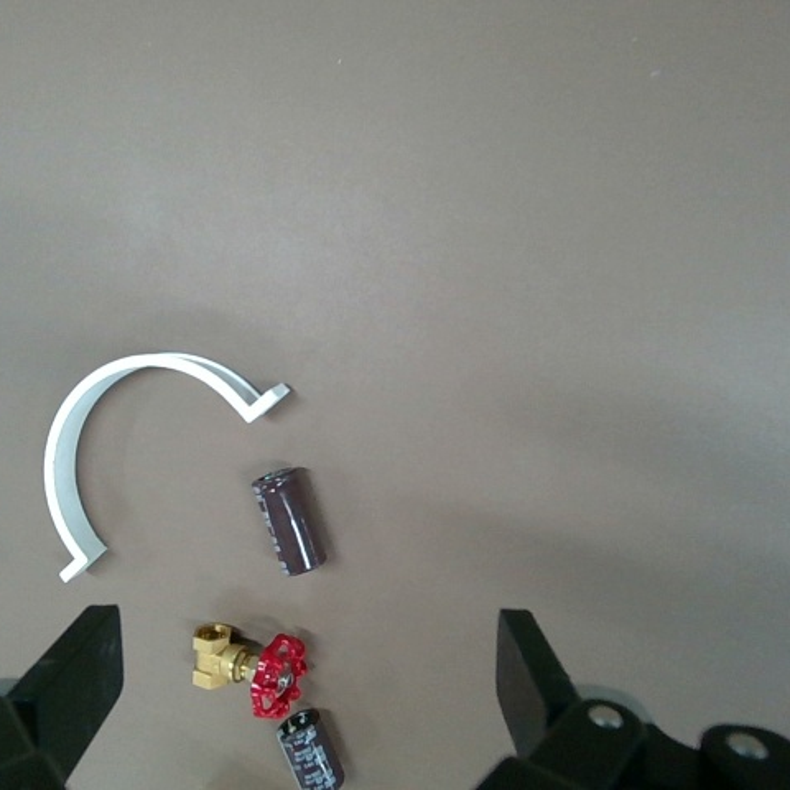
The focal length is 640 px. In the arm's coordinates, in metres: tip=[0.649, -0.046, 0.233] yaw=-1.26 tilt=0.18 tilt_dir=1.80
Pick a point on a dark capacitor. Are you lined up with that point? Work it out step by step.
Dark capacitor: pixel (287, 520)
Going straight down, the gripper lands at: (401, 472)
Offset right in the picture ≈ -0.068 m
Offset up in the picture ≈ -0.026 m
Picture right, in the arm's axes = (cos(yaw), sin(yaw)) = (cos(-1.26), sin(-1.26)) = (0.306, -0.952)
Picture up, in the arm's axes = (-sin(yaw), cos(yaw)) = (0.952, 0.306)
Move = offset right · picture right + offset up · picture up = -0.068 · (0.306, -0.952) + (-0.026) · (0.952, 0.306) = (-0.046, 0.057) m
Target = tip + move = (0.649, -0.046) + (-0.046, 0.057) = (0.603, 0.011) m
Length of the move = √((-0.046)² + 0.057²) = 0.073 m
Lined up (within 0.02 m)? 0.073 ≥ 0.02, so no
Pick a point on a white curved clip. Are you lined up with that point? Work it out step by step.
White curved clip: pixel (63, 448)
Going straight down, the gripper lands at: (401, 472)
Offset right in the picture ≈ -0.223 m
Offset up in the picture ≈ 0.016 m
Picture right, in the arm's axes = (cos(yaw), sin(yaw)) = (cos(-1.26), sin(-1.26)) = (0.306, -0.952)
Picture up, in the arm's axes = (-sin(yaw), cos(yaw)) = (0.952, 0.306)
Move = offset right · picture right + offset up · picture up = -0.223 · (0.306, -0.952) + 0.016 · (0.952, 0.306) = (-0.053, 0.217) m
Target = tip + move = (0.649, -0.046) + (-0.053, 0.217) = (0.596, 0.171) m
Length of the move = √((-0.053)² + 0.217²) = 0.223 m
Lined up (within 0.02 m)? 0.223 ≥ 0.02, so no
